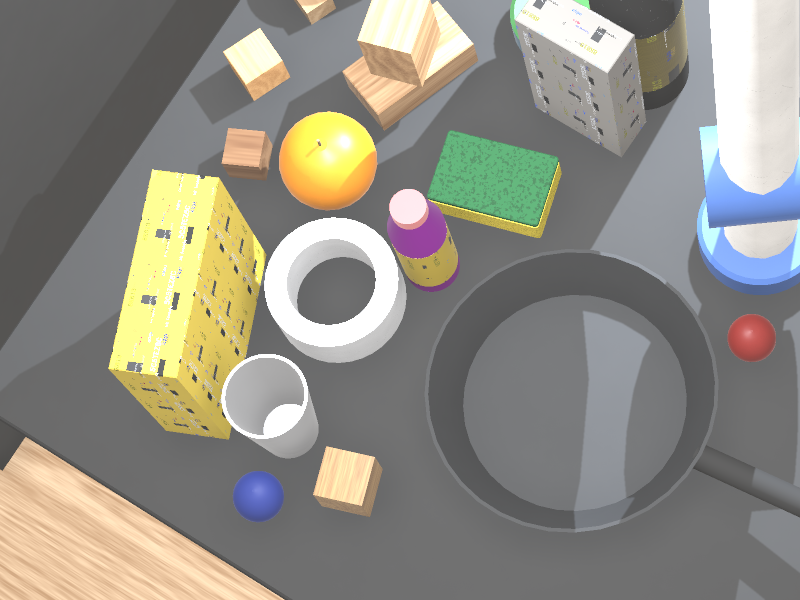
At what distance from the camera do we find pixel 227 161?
2104 mm

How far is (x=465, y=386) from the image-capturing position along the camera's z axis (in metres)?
2.042

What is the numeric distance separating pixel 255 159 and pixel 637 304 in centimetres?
35.3

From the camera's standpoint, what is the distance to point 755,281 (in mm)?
2002

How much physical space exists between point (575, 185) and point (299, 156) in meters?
0.239

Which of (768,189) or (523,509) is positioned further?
(523,509)

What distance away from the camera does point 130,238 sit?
2131 millimetres

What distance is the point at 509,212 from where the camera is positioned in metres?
2.049

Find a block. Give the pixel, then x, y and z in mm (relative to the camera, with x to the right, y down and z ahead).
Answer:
(348, 481), at (-42, 148, 1992)

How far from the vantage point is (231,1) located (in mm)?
2710

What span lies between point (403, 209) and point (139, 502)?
349 millimetres

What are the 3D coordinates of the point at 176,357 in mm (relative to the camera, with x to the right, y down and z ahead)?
(-173, 45, 1886)

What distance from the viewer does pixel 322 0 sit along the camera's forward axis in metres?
2.148

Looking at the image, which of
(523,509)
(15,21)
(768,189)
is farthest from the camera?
(15,21)

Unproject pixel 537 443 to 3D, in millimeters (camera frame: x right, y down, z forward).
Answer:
(114, 119, 2018)

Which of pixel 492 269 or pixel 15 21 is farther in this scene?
pixel 15 21

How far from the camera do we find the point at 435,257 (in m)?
2.001

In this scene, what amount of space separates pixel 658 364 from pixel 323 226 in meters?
0.304
